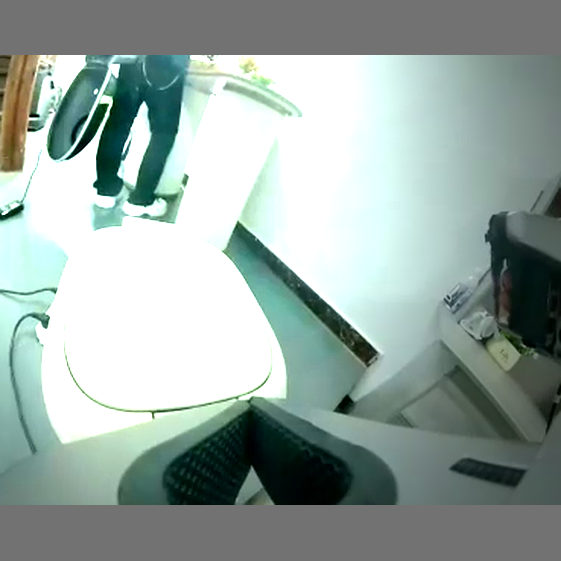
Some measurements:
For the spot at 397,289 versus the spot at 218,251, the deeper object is the spot at 397,289.
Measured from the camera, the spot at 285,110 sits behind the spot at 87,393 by 26.8 in.
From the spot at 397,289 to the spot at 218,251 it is 32.9 in.
